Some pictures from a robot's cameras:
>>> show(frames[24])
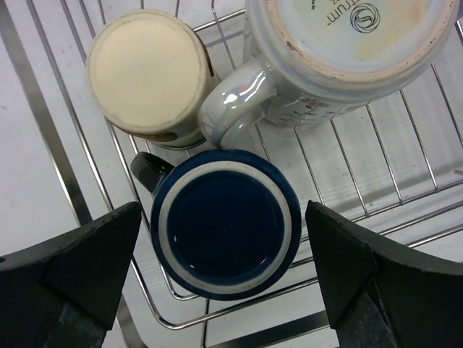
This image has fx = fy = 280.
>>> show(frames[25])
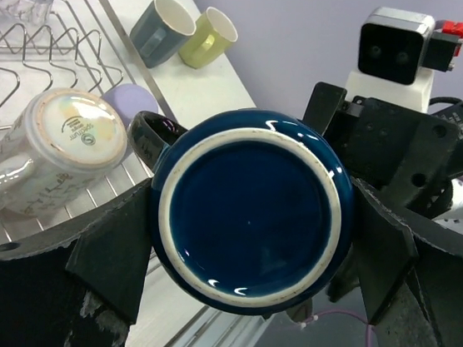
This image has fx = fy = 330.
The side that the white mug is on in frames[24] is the right.
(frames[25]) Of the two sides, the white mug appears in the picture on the left.
